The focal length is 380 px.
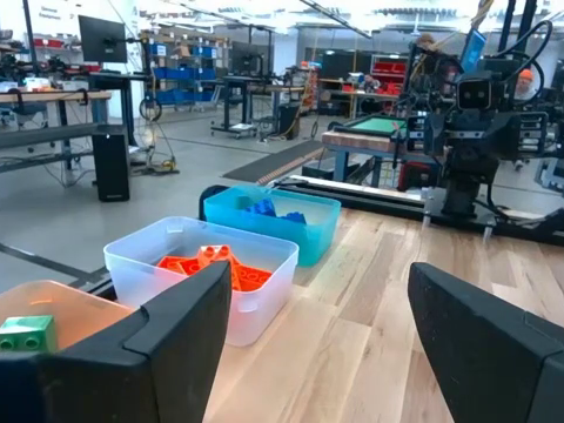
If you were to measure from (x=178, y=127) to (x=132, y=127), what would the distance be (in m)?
1.62

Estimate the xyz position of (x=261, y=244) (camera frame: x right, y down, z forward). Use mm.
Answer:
(-24, 40, 457)

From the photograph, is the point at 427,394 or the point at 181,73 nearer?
the point at 427,394

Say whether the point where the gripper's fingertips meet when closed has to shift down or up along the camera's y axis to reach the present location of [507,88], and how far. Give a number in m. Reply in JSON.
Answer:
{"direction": "up", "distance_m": 0.194}

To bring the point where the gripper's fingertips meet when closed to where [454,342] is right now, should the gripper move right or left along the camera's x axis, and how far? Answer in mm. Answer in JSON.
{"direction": "right", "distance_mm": 25}

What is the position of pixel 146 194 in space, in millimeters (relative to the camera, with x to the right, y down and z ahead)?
(-1214, -152, 3443)

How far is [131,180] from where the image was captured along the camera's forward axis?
12.438 ft

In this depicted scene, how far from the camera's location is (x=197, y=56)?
16.745 feet

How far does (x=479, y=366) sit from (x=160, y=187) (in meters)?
3.78

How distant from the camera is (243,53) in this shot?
5054 mm

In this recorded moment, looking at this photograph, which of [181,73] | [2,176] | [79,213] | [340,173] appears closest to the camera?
[340,173]

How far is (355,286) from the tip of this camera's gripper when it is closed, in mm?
388

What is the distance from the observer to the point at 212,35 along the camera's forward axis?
4.93 m

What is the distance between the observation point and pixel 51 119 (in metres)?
3.88

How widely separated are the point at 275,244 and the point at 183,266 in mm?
106

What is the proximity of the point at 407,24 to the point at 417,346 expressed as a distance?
4935mm

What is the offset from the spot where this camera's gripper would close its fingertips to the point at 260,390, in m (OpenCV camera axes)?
(-0.031, 0.128, 0.204)

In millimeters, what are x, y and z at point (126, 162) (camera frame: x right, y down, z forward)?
(-1299, -407, 3212)

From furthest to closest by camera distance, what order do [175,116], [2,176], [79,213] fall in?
[175,116] > [2,176] > [79,213]

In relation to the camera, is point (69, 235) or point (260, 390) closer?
point (260, 390)

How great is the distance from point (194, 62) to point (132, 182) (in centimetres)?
223.9

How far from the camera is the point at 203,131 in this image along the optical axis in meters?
6.08

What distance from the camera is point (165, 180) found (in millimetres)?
3861

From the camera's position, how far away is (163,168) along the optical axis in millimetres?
4140

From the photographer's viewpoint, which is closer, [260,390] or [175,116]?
[260,390]

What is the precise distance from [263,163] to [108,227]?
2208 mm

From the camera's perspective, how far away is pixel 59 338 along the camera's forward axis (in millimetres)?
339
